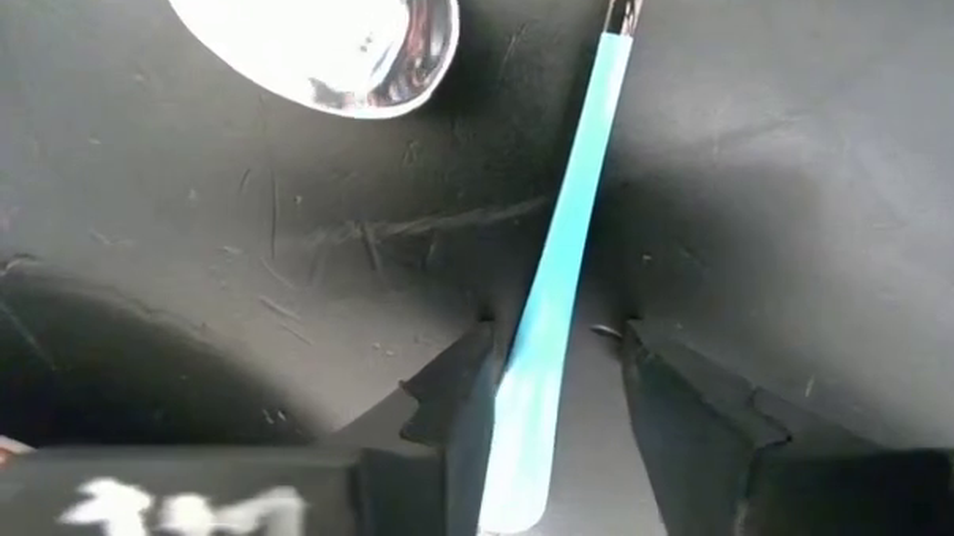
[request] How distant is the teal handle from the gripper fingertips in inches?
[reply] About 1.1 in
